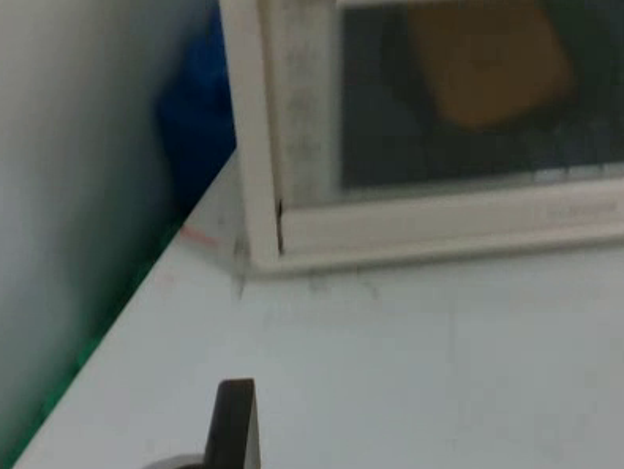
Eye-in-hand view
The distance between the camera and the point at (360, 397) comes out to 22.5 in.
From the lens, the point at (11, 392) is about 29.9 in away.
The distance of the point at (492, 5) from the point at (319, 286) is about 8.6 in.
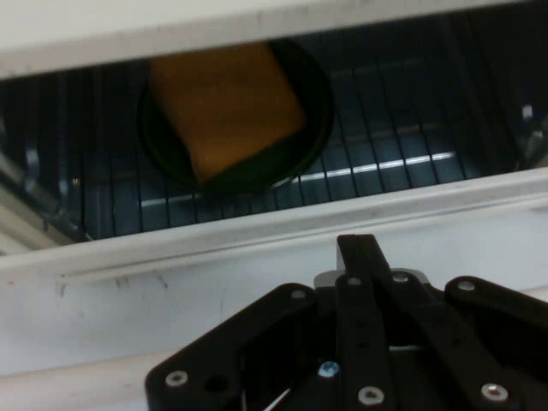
The distance between the camera and the point at (141, 45) comes out to 7.4 in.
From the lens, the point at (157, 342) is about 16.4 in away.
The distance of the point at (125, 321) from the point at (157, 342) is about 1.3 in.
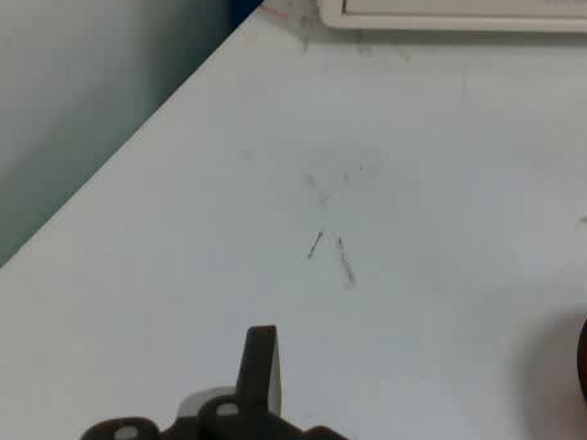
The distance between the camera and the point at (498, 170) comes out to 23.4 in.
From the lens, the point at (351, 87) is about 25.5 in away.
The distance of the point at (351, 87) from the point at (173, 356) is about 11.5 in.
